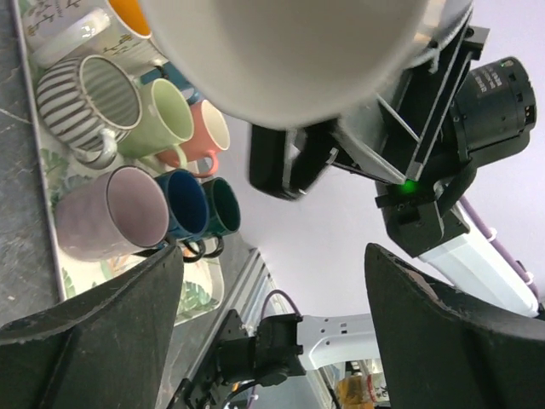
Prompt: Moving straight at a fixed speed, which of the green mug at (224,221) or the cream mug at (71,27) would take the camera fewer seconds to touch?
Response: the cream mug

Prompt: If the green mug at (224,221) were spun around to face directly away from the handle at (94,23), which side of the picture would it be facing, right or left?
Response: right

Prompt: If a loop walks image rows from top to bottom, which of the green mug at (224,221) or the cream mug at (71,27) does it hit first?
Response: the cream mug

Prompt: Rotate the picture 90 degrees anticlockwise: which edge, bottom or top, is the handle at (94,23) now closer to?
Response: bottom

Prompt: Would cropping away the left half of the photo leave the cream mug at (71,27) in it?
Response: no

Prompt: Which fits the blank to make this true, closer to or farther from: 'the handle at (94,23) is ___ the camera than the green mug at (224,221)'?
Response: closer to

